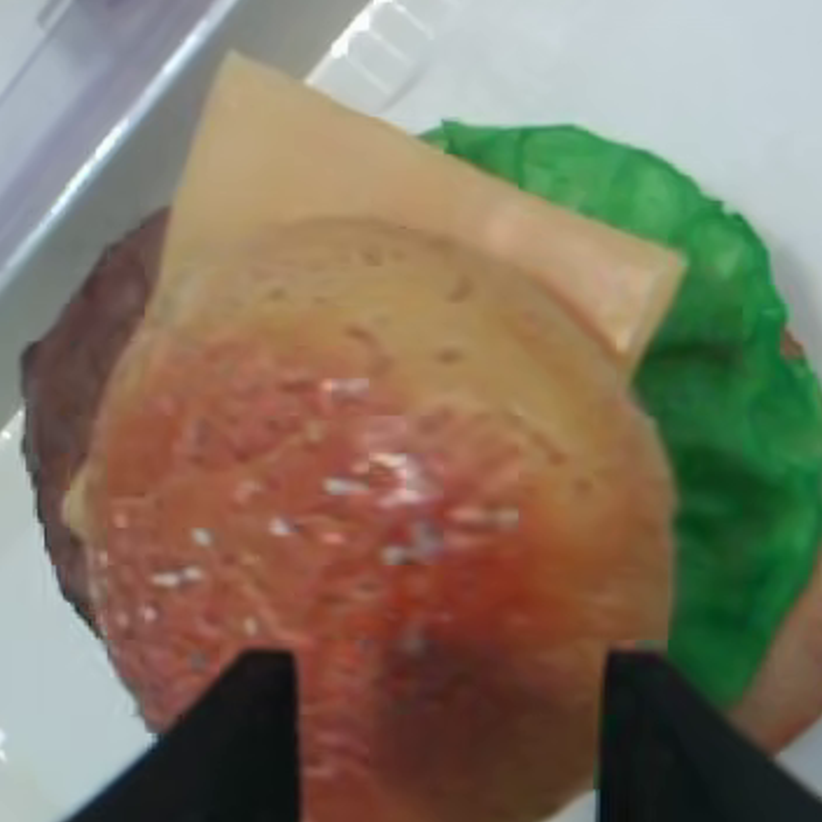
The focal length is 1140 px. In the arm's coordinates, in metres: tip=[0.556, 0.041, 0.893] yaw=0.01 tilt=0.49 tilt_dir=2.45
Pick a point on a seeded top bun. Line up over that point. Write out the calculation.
Seeded top bun: pixel (386, 610)
Spot straight below the gripper: (464, 713)
Offset right in the picture: about -0.009 m
Offset up in the picture: about 0.011 m
Picture right, in the arm's axes = (cos(yaw), sin(yaw)) = (cos(0.01), sin(0.01)) = (1.000, 0.010)
Picture up, in the arm's axes = (-sin(yaw), cos(yaw)) = (-0.010, 1.000)
Move = offset right * picture right + offset up * picture up = -0.009 * (1.000, 0.010) + 0.011 * (-0.010, 1.000) = (-0.009, 0.011) m
Goal = tip + move = (0.556, 0.041) + (-0.009, 0.011) = (0.547, 0.052) m
Length of the move = sqrt((-0.009)^2 + 0.011^2) = 0.014 m
Lined up before the move (within 0.02 m)? 0.014 < 0.02, so yes
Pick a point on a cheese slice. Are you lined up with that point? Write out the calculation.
Cheese slice: pixel (316, 164)
Spot straight below the gripper: (464, 713)
Offset right in the picture: about -0.040 m
Offset up in the picture: about 0.071 m
Picture right, in the arm's axes = (cos(yaw), sin(yaw)) = (cos(0.01), sin(0.01)) = (1.000, 0.010)
Picture up, in the arm's axes = (-sin(yaw), cos(yaw)) = (-0.010, 1.000)
Move = offset right * picture right + offset up * picture up = -0.040 * (1.000, 0.010) + 0.071 * (-0.010, 1.000) = (-0.041, 0.071) m
Goal = tip + move = (0.556, 0.041) + (-0.041, 0.071) = (0.515, 0.112) m
Length of the move = sqrt((-0.041)^2 + 0.071^2) = 0.082 m
Lined up (within 0.02 m)? 0.082 >= 0.02, so no
